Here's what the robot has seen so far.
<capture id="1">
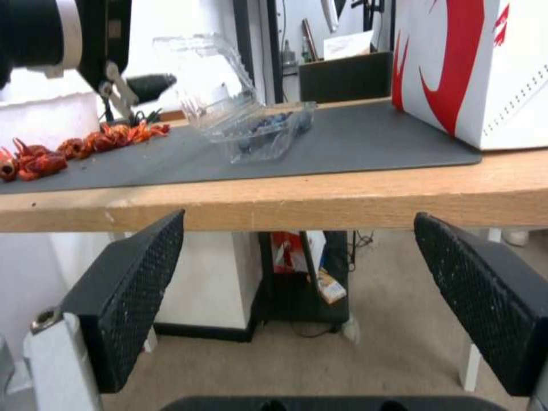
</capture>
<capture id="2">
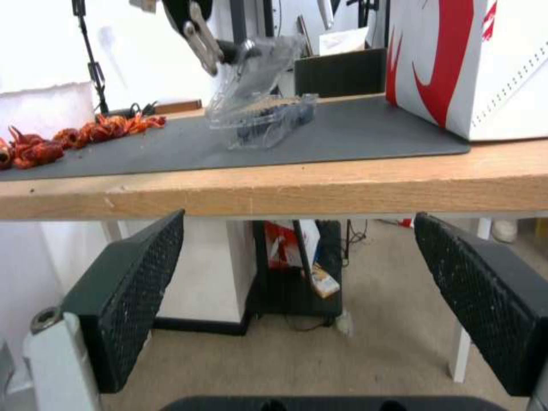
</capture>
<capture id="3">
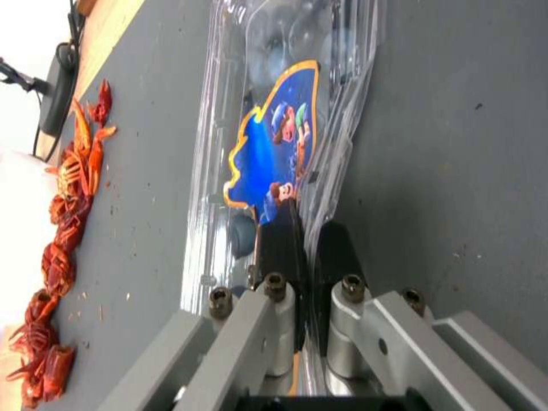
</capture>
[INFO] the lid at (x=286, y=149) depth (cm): 13.7
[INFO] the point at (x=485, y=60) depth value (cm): 10.2
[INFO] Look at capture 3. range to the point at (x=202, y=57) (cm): 23.3
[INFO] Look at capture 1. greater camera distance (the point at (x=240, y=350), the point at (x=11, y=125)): point at (x=240, y=350)
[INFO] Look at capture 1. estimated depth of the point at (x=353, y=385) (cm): 96.5
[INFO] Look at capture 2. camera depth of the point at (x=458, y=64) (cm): 26.6
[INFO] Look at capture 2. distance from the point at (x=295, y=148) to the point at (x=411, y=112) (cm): 20.1
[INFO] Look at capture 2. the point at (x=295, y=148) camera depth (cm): 32.4
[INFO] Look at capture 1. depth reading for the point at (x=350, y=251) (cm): 159.9
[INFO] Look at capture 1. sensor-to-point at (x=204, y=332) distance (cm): 122.7
